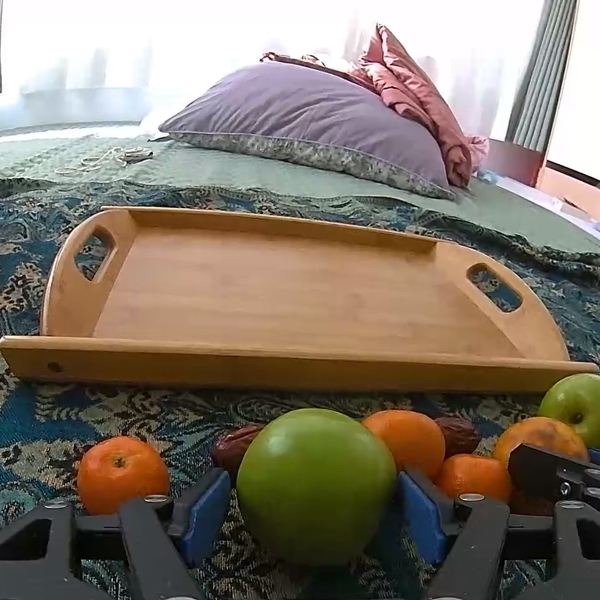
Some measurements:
(1) Is the large green apple wider than 10 centimetres in width? Format: JSON
Solution: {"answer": false}
(2) If the robot picked up the bare wooden tray @ [289, 366] and carried it to the large green apple, would that object end up farther from the camera or closer to it than where it started? Format: JSON
Solution: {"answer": "closer"}
(3) Quick one: is the purple pillow @ [313, 121] closer to the lens than the large green apple, or farther? Format: JSON
Solution: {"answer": "farther"}
(4) Quick one: in the image, is the bare wooden tray @ [289, 366] down or up from the large green apple? Format: JSON
Solution: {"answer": "up"}
(5) In image coordinates, must the large green apple move up or down to reach the purple pillow @ [313, 121]? Format: JSON
Solution: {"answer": "up"}
